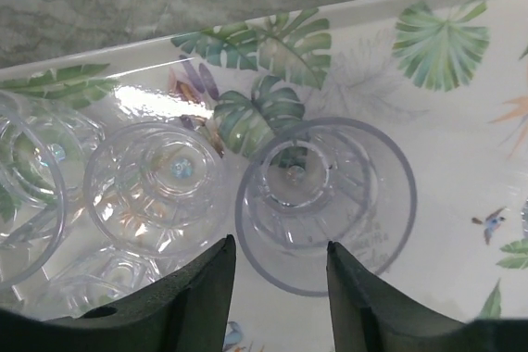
The gap between the jaw tips and the marble at pixel 50,18 is about 0.185m.
The separation between the fingertips and the leaf-print tray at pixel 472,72 measures 0.199m.
